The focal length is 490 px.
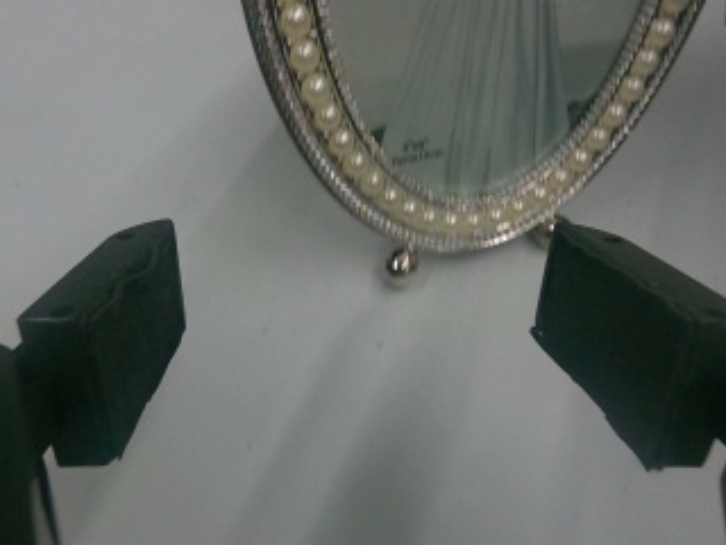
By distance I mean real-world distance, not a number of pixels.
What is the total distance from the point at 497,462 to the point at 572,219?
0.320 ft

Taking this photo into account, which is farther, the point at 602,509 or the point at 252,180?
the point at 252,180

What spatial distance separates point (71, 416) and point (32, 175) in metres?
0.156

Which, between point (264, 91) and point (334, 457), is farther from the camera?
point (264, 91)

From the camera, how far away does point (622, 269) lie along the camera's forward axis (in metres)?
0.082

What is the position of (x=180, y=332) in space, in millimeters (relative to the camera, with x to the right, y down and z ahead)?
(-36, 12, 96)

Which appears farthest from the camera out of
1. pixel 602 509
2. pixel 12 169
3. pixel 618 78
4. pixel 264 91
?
pixel 264 91

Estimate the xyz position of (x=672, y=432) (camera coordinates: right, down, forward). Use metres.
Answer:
(0.045, 0.023, 0.075)

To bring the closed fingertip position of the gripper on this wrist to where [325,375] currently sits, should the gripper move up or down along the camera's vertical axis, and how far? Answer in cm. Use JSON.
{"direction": "down", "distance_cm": 3.5}

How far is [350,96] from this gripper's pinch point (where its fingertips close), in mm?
40

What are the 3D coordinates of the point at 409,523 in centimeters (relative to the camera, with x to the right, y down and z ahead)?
(1.2, 6.3, 12.5)

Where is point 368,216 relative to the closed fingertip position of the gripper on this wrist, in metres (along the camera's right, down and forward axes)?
(0.004, -0.011, 0.033)

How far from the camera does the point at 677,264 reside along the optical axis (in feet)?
0.584

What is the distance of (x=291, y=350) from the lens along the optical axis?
0.150 m

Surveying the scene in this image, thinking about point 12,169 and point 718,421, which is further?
point 12,169

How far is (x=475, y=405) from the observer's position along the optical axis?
14.4 centimetres

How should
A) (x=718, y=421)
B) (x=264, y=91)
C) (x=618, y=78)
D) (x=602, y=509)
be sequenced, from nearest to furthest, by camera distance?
(x=718, y=421) < (x=602, y=509) < (x=618, y=78) < (x=264, y=91)

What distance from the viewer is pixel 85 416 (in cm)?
7.0

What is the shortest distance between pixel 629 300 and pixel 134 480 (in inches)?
4.83

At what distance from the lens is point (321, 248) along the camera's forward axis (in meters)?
0.174

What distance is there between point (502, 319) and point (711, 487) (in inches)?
2.68

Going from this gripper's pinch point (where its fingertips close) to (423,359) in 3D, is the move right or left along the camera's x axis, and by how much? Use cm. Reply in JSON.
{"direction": "right", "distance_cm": 2.1}

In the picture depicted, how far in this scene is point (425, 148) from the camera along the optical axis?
0.460ft

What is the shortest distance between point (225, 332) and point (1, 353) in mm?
87

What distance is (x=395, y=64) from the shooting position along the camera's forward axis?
12.4 centimetres

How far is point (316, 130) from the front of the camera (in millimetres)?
120

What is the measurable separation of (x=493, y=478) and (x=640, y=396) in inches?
2.56
